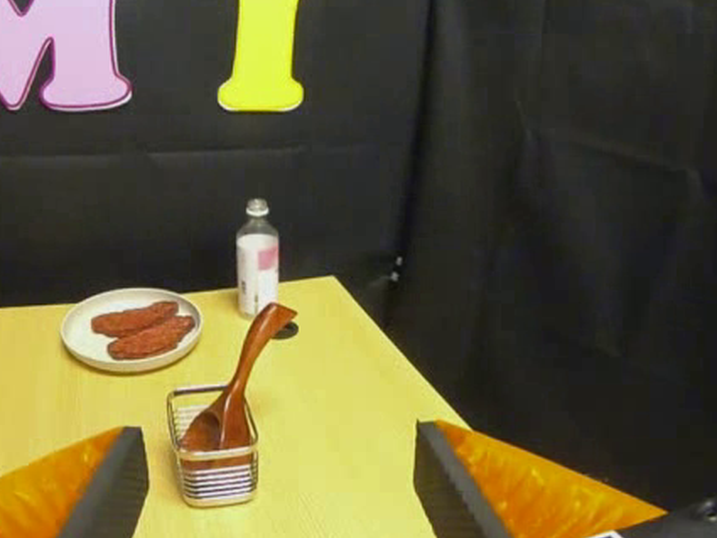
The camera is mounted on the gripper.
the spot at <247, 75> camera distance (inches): 34.9
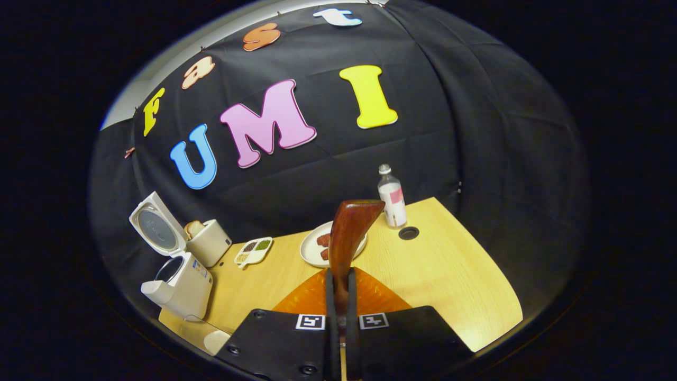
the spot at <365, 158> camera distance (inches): 25.1
